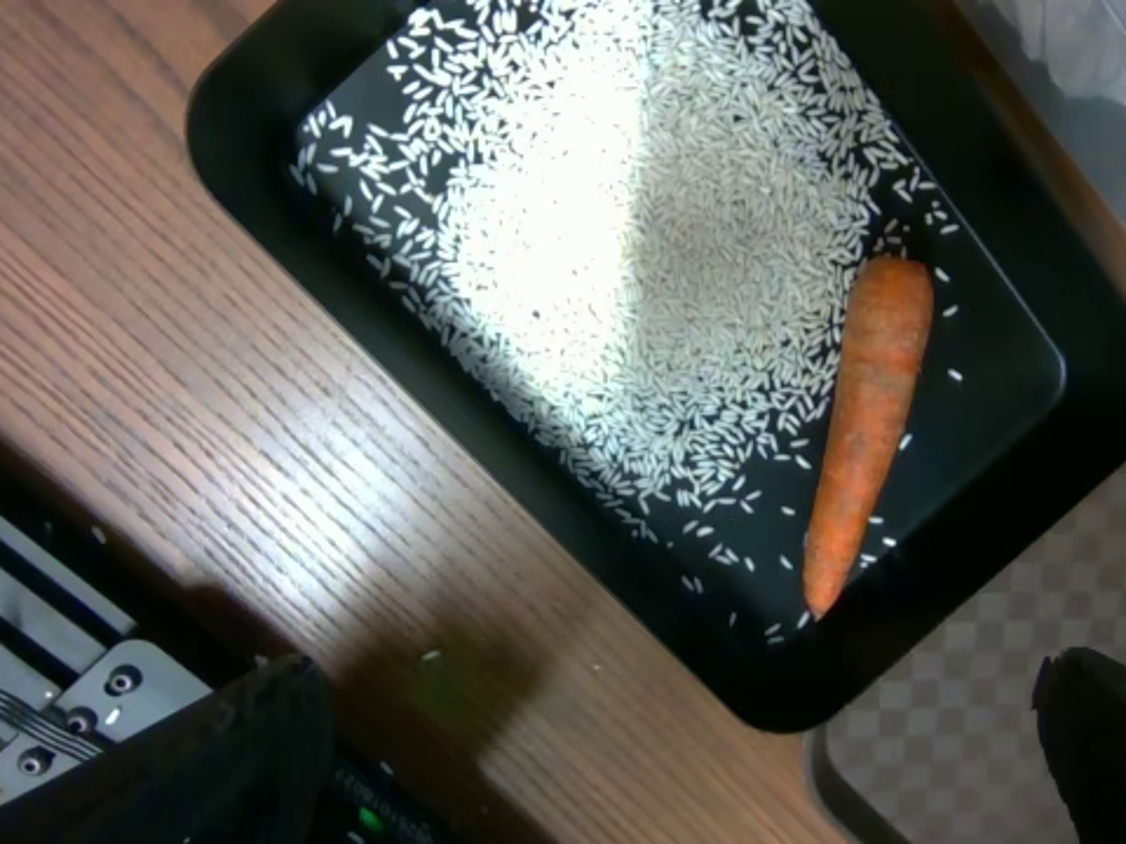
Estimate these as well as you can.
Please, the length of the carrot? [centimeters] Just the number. 12.2
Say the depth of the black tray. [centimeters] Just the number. 29.1
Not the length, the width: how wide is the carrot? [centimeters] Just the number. 2.3
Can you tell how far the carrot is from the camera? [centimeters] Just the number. 24.8
